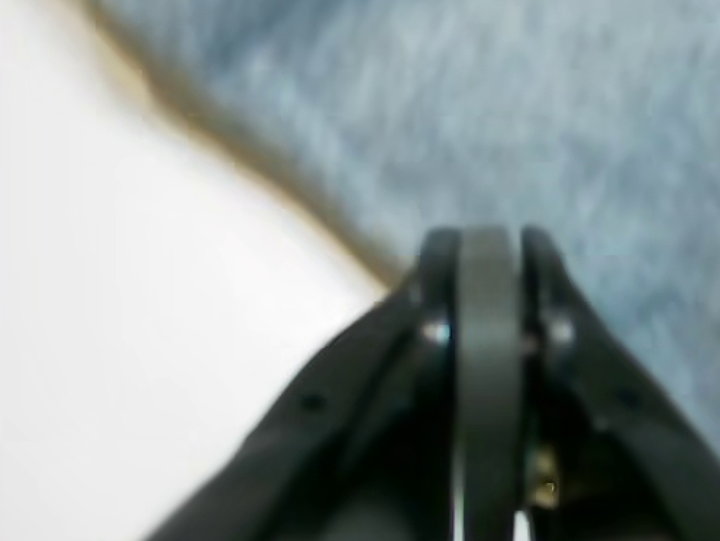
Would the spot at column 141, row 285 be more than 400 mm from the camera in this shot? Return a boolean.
false
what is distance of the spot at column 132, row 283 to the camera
180 mm
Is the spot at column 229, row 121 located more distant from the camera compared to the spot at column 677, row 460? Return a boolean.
true
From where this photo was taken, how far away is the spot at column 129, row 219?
183 mm
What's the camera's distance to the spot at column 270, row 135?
183 mm
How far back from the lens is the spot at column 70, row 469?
173 mm
